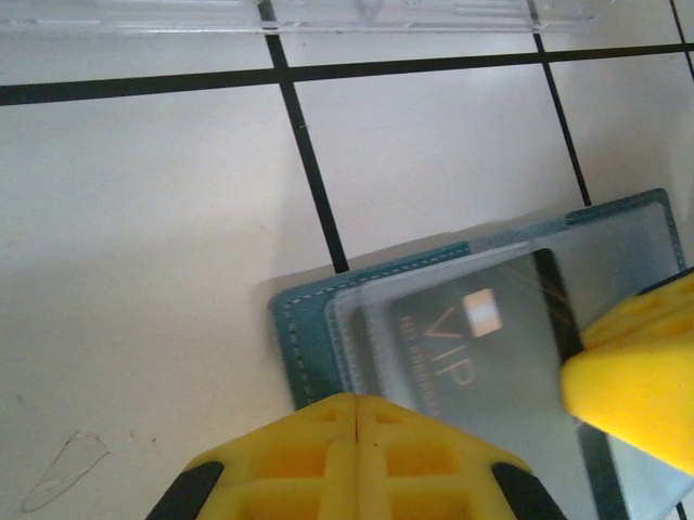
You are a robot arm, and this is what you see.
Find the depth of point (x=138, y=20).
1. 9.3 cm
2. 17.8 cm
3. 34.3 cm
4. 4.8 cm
1
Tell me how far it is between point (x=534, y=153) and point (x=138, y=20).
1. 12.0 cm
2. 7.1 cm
1
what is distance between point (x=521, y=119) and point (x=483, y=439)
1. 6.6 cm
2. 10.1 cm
2
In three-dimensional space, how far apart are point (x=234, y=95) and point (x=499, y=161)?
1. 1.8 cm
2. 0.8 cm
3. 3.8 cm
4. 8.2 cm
4
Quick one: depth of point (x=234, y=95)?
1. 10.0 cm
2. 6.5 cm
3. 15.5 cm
1
